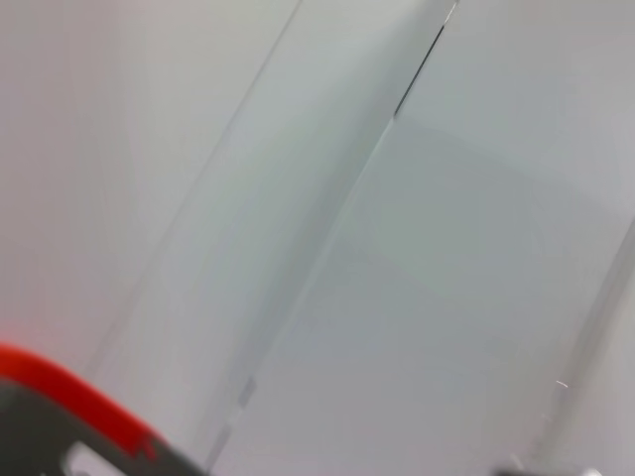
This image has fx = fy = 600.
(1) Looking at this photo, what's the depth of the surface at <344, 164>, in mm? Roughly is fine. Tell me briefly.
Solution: About 885 millimetres.
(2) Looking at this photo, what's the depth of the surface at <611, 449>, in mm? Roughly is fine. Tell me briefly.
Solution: About 815 millimetres.
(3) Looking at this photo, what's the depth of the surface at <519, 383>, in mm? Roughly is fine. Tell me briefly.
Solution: About 856 millimetres.
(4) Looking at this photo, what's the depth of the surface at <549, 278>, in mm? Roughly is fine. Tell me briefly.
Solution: About 881 millimetres.
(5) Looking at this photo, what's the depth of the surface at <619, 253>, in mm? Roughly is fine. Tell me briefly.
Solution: About 868 millimetres.
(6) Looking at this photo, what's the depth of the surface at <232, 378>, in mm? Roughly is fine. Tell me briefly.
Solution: About 852 millimetres.
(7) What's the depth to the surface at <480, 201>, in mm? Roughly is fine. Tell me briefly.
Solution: About 924 millimetres.
